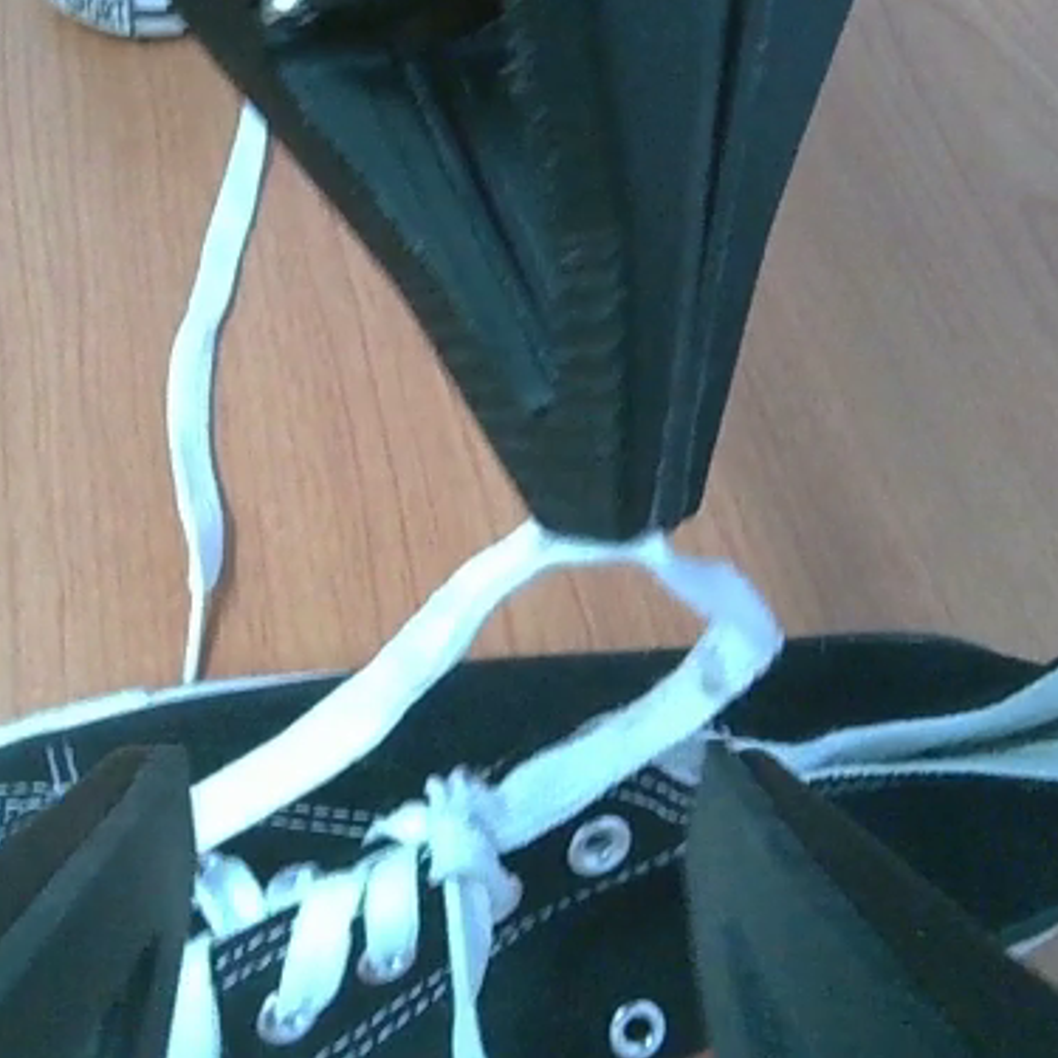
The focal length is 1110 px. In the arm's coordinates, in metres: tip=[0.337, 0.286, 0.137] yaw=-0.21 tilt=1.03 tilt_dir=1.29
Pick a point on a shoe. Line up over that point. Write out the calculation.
Shoe: at (1000, 771)
Where the gripper would land: (378, 933)
Gap right in the image ≈ 0.098 m
Gap up in the image ≈ 0.026 m
Image right, in the arm's axes = (cos(yaw), sin(yaw)) = (cos(-0.21), sin(-0.21)) = (0.978, -0.208)
Image up, in the arm's axes = (-sin(yaw), cos(yaw)) = (0.208, 0.978)
Move = gap right × image right + gap up × image up = 0.098 × (0.978, -0.208) + 0.026 × (0.208, 0.978) = (0.101, 0.005) m
Target = tip + move = (0.337, 0.286) + (0.101, 0.005) = (0.438, 0.291) m
Length of the move = √(0.101² + 0.005²) = 0.101 m
Lined up already (within 0.02 m)? 0.101 ≥ 0.02, so no
